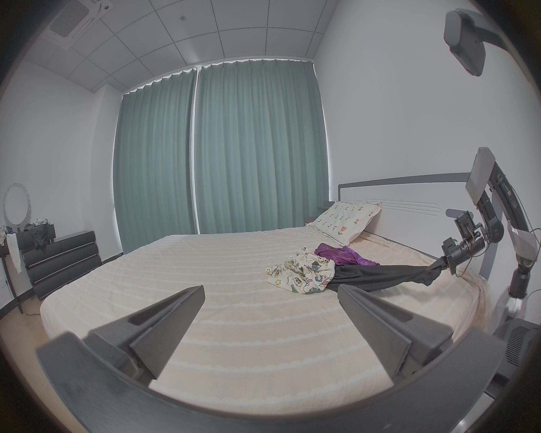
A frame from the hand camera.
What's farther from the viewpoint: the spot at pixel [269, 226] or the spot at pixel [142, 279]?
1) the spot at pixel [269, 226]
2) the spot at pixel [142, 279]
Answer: 1
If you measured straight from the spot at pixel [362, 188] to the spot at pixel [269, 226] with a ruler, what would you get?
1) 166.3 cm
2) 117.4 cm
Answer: 2
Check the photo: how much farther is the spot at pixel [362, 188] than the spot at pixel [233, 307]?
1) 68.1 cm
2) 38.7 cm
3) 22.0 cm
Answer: 1
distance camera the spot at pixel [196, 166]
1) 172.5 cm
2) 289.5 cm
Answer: 1
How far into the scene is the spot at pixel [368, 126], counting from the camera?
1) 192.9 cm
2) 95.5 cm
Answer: 2
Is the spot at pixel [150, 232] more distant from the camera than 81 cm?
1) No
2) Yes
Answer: 2
